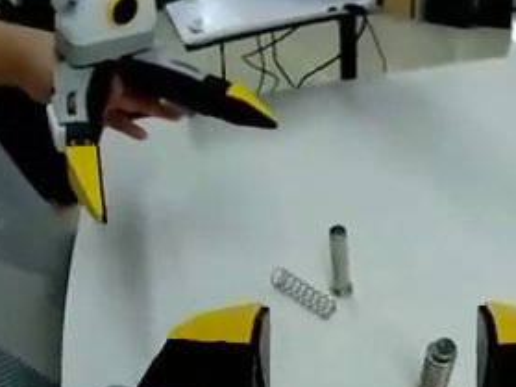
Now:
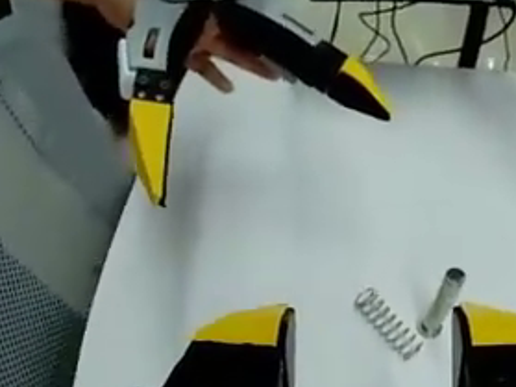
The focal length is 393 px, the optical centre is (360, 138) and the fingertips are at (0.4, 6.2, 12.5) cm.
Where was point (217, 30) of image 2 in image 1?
[122, 88]
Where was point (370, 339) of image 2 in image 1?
[293, 310]
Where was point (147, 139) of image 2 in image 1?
[83, 173]
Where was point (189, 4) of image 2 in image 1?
[95, 67]
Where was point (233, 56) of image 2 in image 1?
[141, 107]
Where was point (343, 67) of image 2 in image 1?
[228, 92]
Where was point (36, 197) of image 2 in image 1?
[0, 267]
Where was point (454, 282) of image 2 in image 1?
[339, 238]
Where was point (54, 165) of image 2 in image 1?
[6, 243]
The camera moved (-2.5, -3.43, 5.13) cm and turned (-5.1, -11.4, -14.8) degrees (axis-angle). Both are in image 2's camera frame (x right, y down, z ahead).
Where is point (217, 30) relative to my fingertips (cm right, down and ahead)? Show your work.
Match in image 1: (122, 88)
Lens distortion: too large to triangulate
Depth ~ 26.7 cm
Right of the camera ~ -10.5 cm
Down from the camera ~ -7.9 cm
From the fingertips = (right, down, depth) - fingertips = (-10.5, -7.9, 26.7) - (0.4, 6.2, 12.5) = (-10.9, -14.1, 14.2) cm
Between the fingers? no
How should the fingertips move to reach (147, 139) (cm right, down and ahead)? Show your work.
Match in image 1: (83, 173)
Lens distortion: too large to triangulate
Depth ~ 16.2 cm
Right of the camera ~ -9.8 cm
Down from the camera ~ 0.0 cm
From the fingertips = (right, down, depth) - fingertips = (-9.8, 0.0, 16.2) - (0.4, 6.2, 12.5) = (-10.2, -6.2, 3.7) cm
Between the fingers? no
